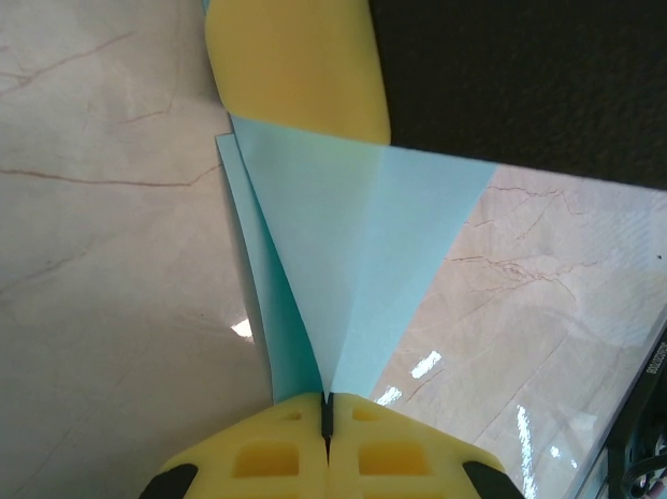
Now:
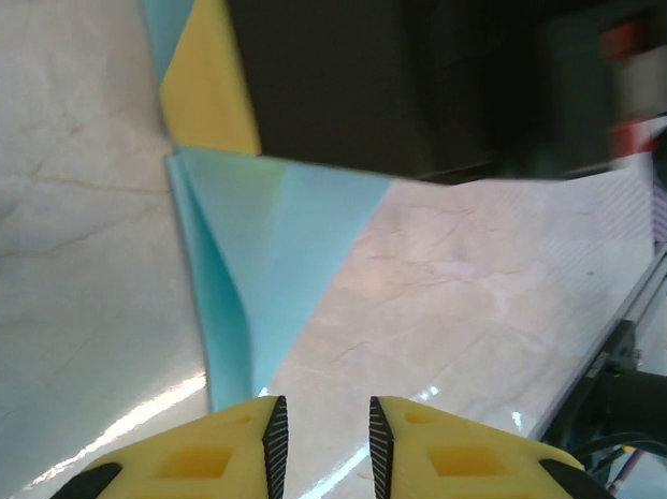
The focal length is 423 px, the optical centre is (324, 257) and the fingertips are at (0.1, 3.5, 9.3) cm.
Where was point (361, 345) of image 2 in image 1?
[438, 374]
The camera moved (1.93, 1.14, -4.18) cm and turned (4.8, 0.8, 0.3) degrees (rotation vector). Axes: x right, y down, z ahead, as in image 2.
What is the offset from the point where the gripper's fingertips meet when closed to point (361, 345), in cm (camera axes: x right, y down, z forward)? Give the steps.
Match in image 1: (438, 374)
Lens distortion: small
With the camera's turn undone = (438, 374) rotated by (-4.8, -0.8, -0.3) degrees = (435, 412)
Disparity in x = 435 − 361 = 74 px
Pixels from centre = 435 − 324 = 111 px
Depth = (focal length × move right − pixels from centre × move ahead) ÷ disparity = (423 × 1.93 − 111 × (-4.18)) ÷ 74 = (816.39 − (-463.98)) ÷ 74 = 1280.37 ÷ 74 = 17.3 cm
Right of the camera = (x − centre x) × depth ÷ focal length = (361 − 324) × 17.3 ÷ 423 = 1.5 cm
Down from the camera = (y − centre y) × depth ÷ focal length = (345 − 257) × 17.3 ÷ 423 = 3.6 cm
Offset = (right, down, depth) − fingertips = (1.5, 3.6, 17.3) − (0.1, 3.5, 9.3) = (1.4, 0.1, 8.0) cm
If I closed now, would that point be between the fingertips? no
